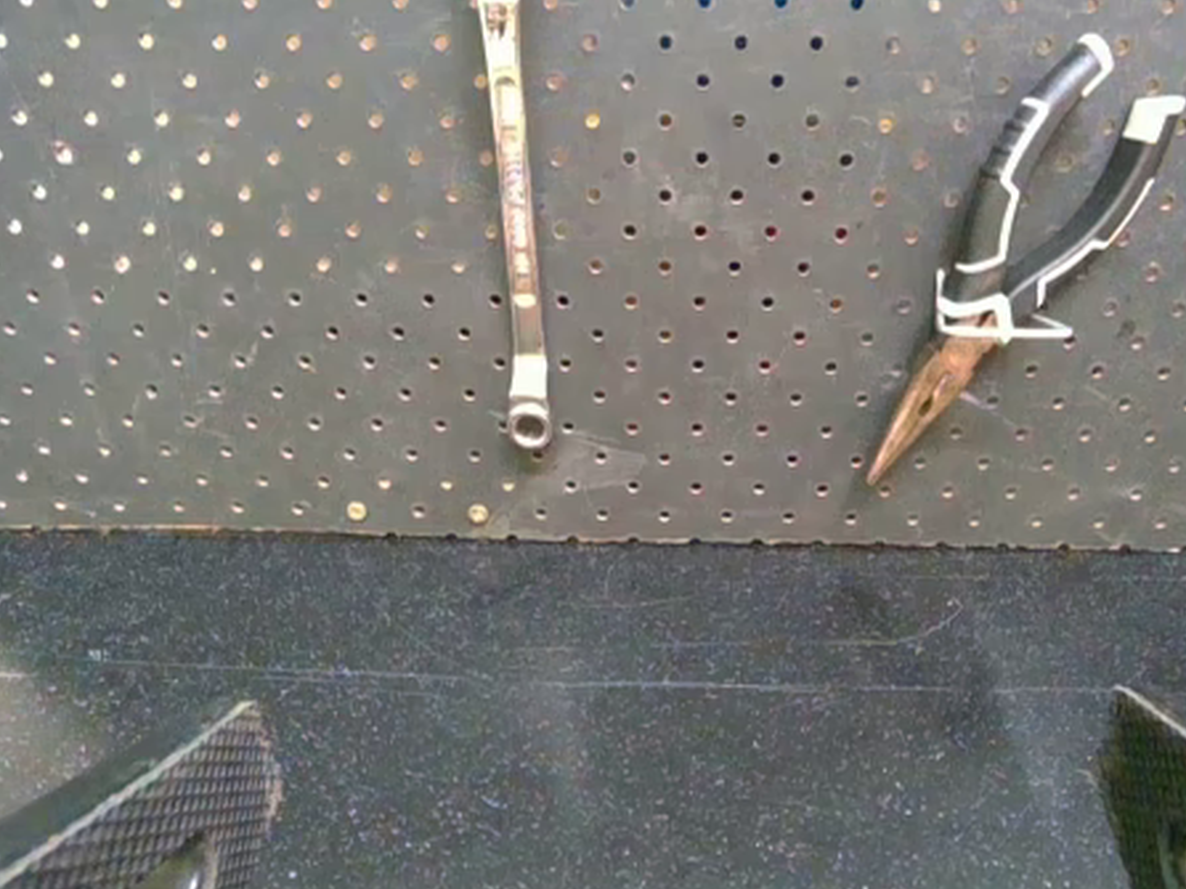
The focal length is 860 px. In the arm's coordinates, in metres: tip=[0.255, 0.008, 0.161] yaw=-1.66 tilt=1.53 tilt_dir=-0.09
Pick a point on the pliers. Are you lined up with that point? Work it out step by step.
Pliers: pixel (993, 293)
Where the gripper would land if it went straight down: below the picture
Error right in the picture ≈ 0.103 m
Error up in the picture ≈ 0.233 m
Picture right, in the arm's axes = (cos(yaw), sin(yaw)) = (cos(-1.66), sin(-1.66)) = (-0.089, -0.996)
Picture up, in the arm's axes = (-sin(yaw), cos(yaw)) = (0.996, -0.089)
Move = error right × picture right + error up × picture up = 0.103 × (-0.089, -0.996) + 0.233 × (0.996, -0.089) = (0.223, -0.123) m
Goal = tip + move = (0.255, 0.008) + (0.223, -0.123) = (0.478, -0.115) m
Length of the move = √(0.223² + (-0.123)²) = 0.255 m
Lined up (within 0.02 m)? 0.255 ≥ 0.02, so no
